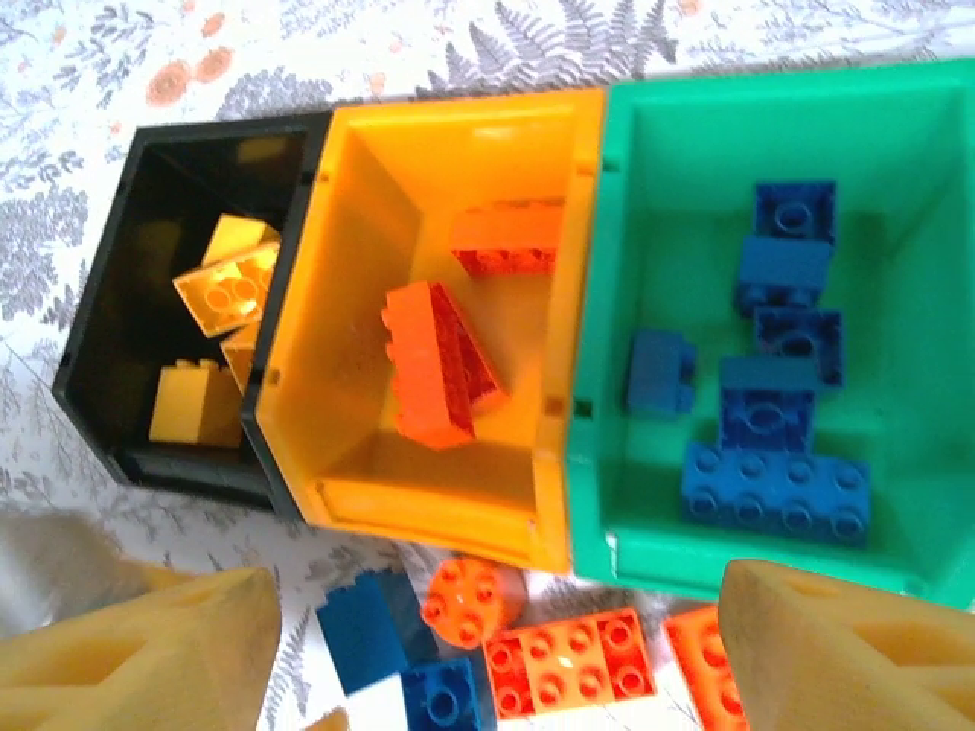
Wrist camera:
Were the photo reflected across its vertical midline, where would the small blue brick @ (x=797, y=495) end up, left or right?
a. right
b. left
b
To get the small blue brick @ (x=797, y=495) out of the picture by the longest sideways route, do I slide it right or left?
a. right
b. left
b
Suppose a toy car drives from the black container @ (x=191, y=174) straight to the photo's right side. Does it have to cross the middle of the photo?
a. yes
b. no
a
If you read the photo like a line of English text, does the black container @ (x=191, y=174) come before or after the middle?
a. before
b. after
a
